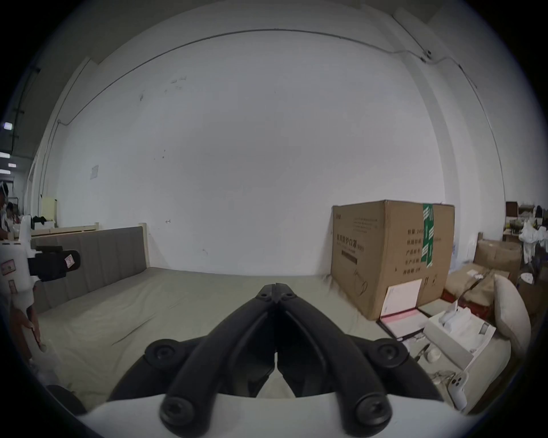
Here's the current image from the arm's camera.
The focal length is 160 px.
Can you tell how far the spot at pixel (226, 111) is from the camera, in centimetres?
About 108.9 cm from the camera.
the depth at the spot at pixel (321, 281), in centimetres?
I'd estimate 97.2 cm.
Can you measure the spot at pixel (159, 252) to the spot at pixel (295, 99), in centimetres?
That's roughly 169.6 cm.
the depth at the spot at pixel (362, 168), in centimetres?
Roughly 108.5 cm.
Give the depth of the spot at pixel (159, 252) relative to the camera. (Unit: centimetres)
Roughly 112.3 cm from the viewpoint.
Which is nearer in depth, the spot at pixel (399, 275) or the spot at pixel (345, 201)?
The spot at pixel (399, 275) sits closer.
